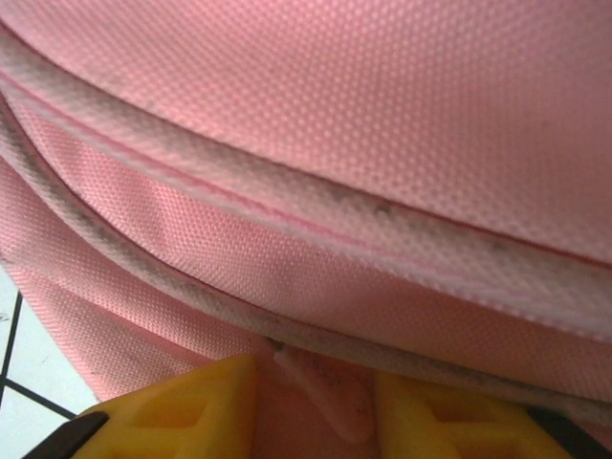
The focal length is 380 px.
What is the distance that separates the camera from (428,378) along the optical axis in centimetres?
6.5

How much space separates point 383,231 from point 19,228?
0.262 feet

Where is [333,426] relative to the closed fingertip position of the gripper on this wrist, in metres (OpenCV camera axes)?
(0.004, 0.006, -0.014)

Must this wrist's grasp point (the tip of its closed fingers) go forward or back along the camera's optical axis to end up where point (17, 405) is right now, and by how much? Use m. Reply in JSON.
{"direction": "forward", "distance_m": 0.089}

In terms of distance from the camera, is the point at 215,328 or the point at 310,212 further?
the point at 215,328

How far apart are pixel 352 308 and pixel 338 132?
0.101 feet

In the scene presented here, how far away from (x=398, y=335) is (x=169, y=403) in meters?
0.04

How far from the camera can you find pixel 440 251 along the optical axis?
51mm

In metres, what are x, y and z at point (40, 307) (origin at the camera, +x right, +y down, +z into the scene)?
(-0.063, 0.018, 0.089)

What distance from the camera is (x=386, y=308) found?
65 millimetres

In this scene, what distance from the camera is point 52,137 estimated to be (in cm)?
7.5

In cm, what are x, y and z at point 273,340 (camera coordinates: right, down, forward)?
(-0.7, 2.3, 8.0)

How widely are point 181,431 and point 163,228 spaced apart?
0.117 ft

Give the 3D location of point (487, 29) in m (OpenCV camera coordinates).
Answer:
(0.027, -0.031, 0.056)

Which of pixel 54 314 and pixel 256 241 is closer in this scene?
pixel 256 241

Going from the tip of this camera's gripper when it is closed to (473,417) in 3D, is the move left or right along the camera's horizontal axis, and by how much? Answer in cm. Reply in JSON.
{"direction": "right", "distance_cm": 2.7}

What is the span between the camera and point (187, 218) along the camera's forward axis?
0.07 meters

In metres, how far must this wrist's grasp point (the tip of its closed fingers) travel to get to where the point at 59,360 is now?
0.14

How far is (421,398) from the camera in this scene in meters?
0.07

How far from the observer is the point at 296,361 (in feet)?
0.26

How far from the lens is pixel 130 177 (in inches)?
2.80

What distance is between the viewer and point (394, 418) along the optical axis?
0.07m

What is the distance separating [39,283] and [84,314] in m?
0.01

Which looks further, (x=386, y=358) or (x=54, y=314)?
(x=54, y=314)

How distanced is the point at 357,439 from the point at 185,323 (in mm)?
44
